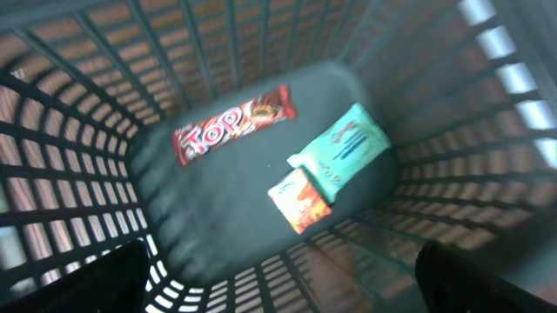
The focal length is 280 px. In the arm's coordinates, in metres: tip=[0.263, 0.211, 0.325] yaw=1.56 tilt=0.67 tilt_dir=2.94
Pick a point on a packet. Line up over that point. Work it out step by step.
Packet: pixel (346, 147)
Going straight down, the gripper lands at: (245, 223)
Offset right in the picture ≈ 0.138 m
Offset up in the picture ≈ 0.107 m
Picture right, in the arm's axes = (cos(yaw), sin(yaw)) = (cos(1.56), sin(1.56)) = (0.011, 1.000)
Picture up, in the arm's axes = (-sin(yaw), cos(yaw)) = (-1.000, 0.011)
Move = offset right * picture right + offset up * picture up = 0.138 * (0.011, 1.000) + 0.107 * (-1.000, 0.011) = (-0.105, 0.139) m
Goal = tip + move = (0.263, 0.211) + (-0.105, 0.139) = (0.158, 0.350) m
Length of the move = sqrt((-0.105)^2 + 0.139^2) = 0.174 m
Lined up before the move (within 0.02 m)? 0.174 >= 0.02, so no
